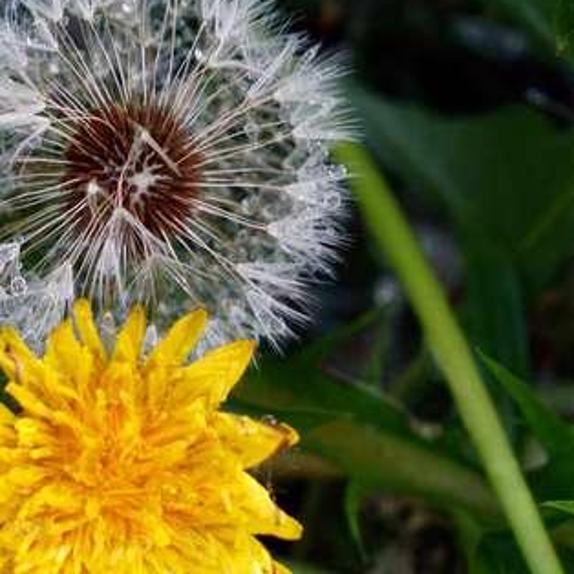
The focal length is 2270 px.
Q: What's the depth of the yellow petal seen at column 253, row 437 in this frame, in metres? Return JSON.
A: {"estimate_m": 0.217}
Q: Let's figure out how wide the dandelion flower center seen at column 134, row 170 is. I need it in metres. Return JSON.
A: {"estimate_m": 0.014}
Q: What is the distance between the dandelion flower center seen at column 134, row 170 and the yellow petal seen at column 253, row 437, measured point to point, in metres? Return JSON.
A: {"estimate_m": 0.031}
